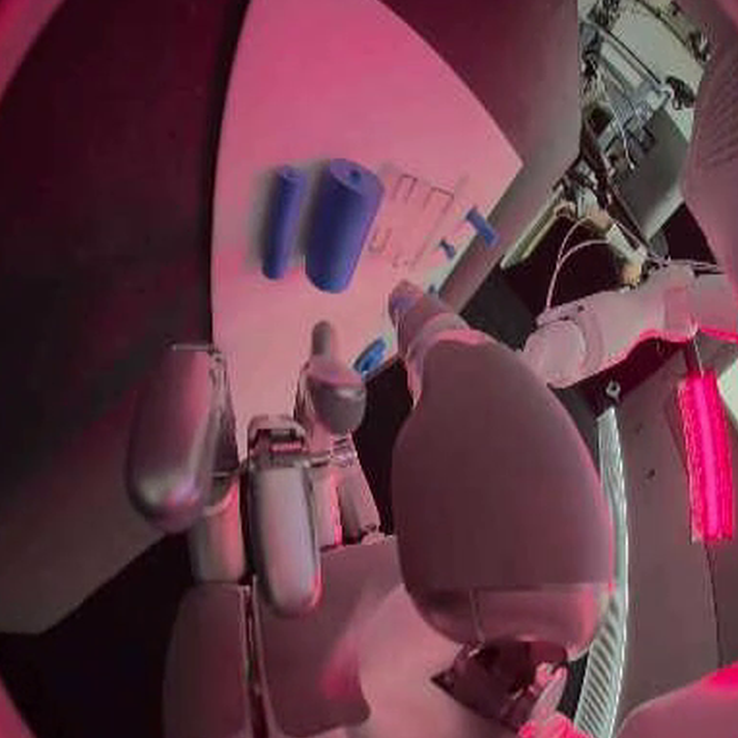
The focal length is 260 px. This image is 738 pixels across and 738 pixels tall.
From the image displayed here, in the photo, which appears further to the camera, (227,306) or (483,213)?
(483,213)

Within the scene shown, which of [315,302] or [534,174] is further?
[534,174]

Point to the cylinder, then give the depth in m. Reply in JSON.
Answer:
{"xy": [339, 223], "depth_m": 0.128}

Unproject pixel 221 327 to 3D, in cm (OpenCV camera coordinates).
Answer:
(-9.4, -2.2, 15.1)

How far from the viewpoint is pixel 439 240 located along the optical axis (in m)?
0.283

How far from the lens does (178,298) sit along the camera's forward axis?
0.116 meters

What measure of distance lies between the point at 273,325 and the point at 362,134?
0.123 meters

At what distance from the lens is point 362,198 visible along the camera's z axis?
4.65 inches

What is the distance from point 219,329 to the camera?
15.1cm

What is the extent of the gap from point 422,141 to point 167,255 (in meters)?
0.166

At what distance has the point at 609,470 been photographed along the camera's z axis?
5.929 ft

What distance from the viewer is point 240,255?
12.8 centimetres

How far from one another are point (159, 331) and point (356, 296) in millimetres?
175

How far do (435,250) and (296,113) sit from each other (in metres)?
0.234

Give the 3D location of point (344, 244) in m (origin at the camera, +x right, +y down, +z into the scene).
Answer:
(-0.014, -0.055, 0.137)

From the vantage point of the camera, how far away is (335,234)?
133 mm

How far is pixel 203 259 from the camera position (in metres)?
0.115

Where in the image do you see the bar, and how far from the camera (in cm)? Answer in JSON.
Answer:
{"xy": [283, 219], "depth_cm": 11.6}

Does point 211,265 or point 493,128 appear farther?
point 493,128
